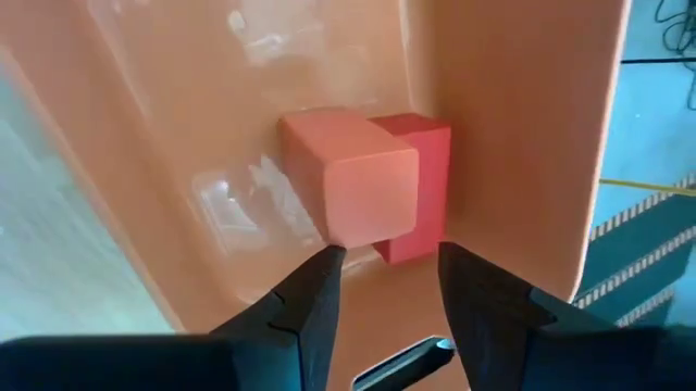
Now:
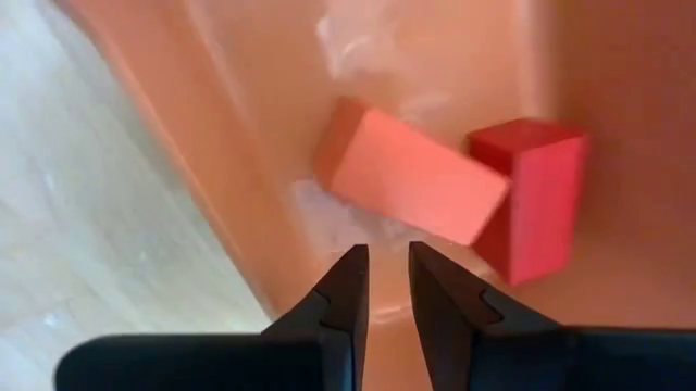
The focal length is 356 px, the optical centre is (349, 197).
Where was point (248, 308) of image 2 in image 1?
[132, 290]
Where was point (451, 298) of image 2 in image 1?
on the gripper
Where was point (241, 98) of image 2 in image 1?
[125, 60]
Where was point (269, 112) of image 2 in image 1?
[157, 79]
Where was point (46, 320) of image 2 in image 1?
out of view
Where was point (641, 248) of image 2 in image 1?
[504, 228]
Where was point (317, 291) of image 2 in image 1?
on the gripper
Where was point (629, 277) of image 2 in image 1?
[496, 255]
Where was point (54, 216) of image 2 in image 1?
out of view
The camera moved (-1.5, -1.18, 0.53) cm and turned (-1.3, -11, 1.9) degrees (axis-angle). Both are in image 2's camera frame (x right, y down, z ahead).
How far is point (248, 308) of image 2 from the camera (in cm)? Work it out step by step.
In image 1: (132, 290)
Lens distortion: small
With the camera's turn undone = (132, 290) rotated by (1.3, 11, -1.9) degrees = (220, 279)
Shift in y = 279 - 308 = -29 px
Pixels from centre = 279 - 197 = 82 px
Depth = (focal length * move down - pixels from centre * move ahead) / shift = (356 * (-1.18) - 82 * 0.53) / (-29) = (-420.08 - 43.46) / (-29) = -463.54 / (-29) = 16.0 cm
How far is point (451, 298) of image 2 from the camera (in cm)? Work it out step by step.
In image 1: it moves with the camera, so can't triangulate
Estimated depth ~ 7.0 cm
